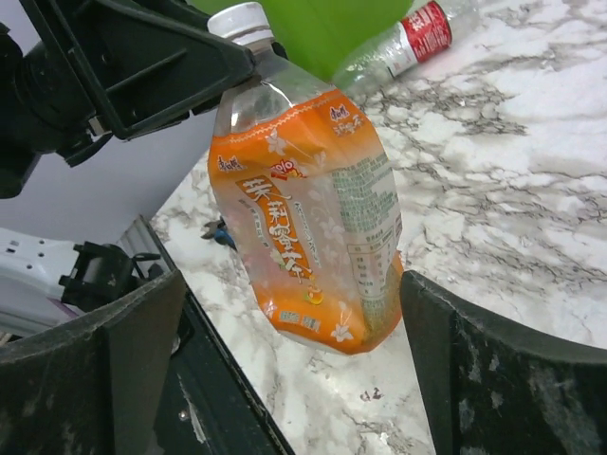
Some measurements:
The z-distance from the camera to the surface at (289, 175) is 17.7 centimetres.
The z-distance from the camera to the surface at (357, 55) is 50.5 centimetres.
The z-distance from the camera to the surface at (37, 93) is 22.4 centimetres.
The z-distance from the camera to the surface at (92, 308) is 46.4 centimetres.
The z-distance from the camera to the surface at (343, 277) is 19.6 centimetres.
